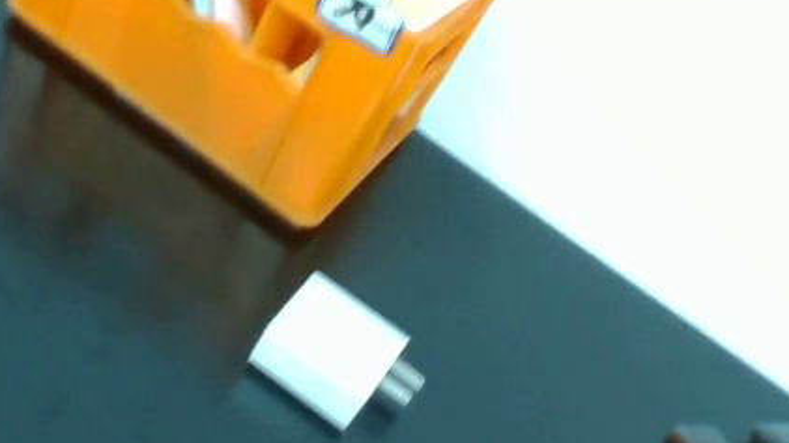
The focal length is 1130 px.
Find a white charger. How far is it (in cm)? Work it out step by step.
Position in the image: (331, 350)
Endpoints: (307, 406), (377, 314)
Apparent span = √((377 − 307)² + (406 − 314)²) = 116 px
Actual span ≈ 5.0 cm
Depth = focal length × actual span / apparent span = 1130 × 5.0 / 116 = 48.7 cm
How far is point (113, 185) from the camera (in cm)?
53.1
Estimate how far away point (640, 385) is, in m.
0.582
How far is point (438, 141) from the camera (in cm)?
66.0
